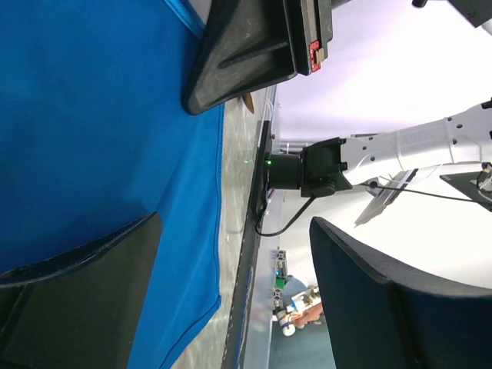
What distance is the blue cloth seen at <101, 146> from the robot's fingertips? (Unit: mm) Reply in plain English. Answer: Distance from the fingertips to the blue cloth seen at <101, 146>: 69 mm.
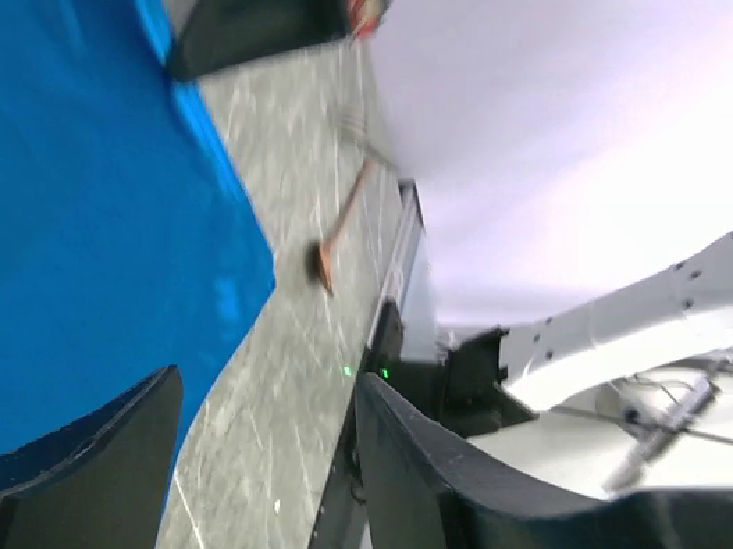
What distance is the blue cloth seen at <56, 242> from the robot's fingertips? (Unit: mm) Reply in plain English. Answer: Distance from the fingertips to the blue cloth seen at <56, 242>: 103 mm.
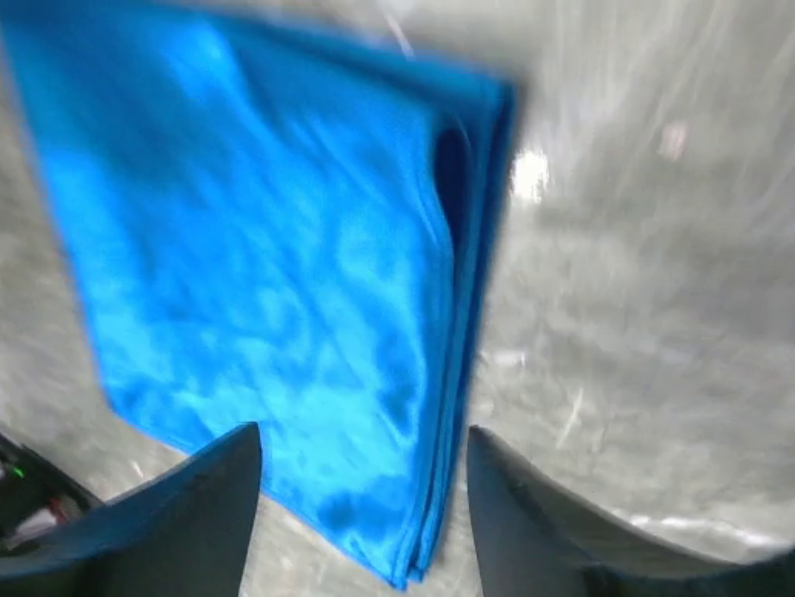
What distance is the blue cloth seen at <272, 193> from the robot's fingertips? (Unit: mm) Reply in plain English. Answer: Distance from the fingertips to the blue cloth seen at <272, 193>: 113 mm.
